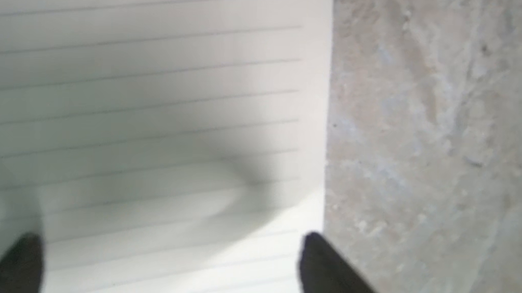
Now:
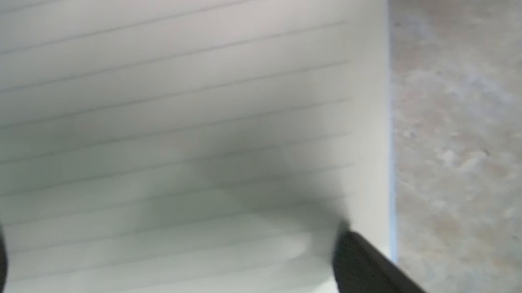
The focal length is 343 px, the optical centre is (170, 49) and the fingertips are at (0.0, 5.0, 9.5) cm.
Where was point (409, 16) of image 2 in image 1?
[343, 120]
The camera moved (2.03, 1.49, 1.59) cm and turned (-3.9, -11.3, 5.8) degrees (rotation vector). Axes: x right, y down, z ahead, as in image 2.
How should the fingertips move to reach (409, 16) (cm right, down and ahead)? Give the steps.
In image 1: (343, 120)
Lens distortion: small, but non-square pixels can throw off triangulation
Estimated depth ≈ 8.3 cm
Right of the camera = (x - centre x) * depth / focal length = (409 - 170) * 8.3 / 343 = 5.8 cm
Down from the camera = (y - centre y) * depth / focal length = (16 - 49) * 8.3 / 343 = -0.8 cm
Offset = (right, down, depth) - fingertips = (5.8, -0.8, 8.3) - (0.0, 5.0, 9.5) = (5.8, -5.8, -1.2) cm
Is that point where the fingertips would close? no
